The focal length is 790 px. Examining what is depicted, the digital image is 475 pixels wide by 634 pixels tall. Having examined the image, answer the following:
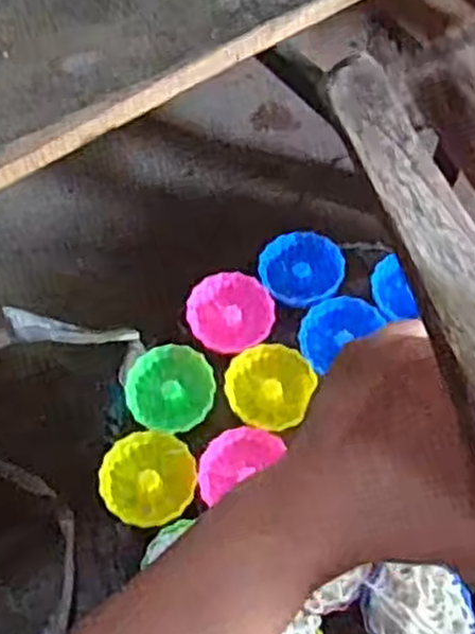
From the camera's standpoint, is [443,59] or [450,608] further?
[450,608]

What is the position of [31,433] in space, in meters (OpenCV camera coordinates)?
(-0.222, 0.124, 0.854)

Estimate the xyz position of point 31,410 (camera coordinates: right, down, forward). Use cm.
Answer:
(-22.4, 10.1, 86.1)

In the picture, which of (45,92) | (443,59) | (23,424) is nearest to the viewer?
(443,59)

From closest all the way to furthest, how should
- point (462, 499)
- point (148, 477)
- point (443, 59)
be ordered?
point (443, 59) < point (462, 499) < point (148, 477)

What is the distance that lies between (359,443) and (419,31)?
37.66 inches

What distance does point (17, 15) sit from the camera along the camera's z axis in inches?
18.86

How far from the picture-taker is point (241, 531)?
30.8 cm

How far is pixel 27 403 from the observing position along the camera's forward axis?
0.86m

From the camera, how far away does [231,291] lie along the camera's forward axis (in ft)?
1.96

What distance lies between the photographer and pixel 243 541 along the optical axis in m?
0.31

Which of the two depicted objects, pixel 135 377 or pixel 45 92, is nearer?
pixel 45 92

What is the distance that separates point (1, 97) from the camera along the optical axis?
1.459ft

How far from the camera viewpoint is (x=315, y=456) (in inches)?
12.08

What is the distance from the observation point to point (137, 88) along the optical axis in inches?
17.94

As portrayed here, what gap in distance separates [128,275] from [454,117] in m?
0.81

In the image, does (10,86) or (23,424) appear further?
(23,424)

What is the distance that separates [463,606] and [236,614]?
8.95 inches

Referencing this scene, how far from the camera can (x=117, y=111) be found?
1.479ft

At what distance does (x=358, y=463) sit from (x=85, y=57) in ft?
0.99

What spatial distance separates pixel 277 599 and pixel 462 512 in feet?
0.24

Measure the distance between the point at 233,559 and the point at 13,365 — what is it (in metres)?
0.60

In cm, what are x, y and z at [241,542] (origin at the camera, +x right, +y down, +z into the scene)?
(0.1, 8.3, 30.7)
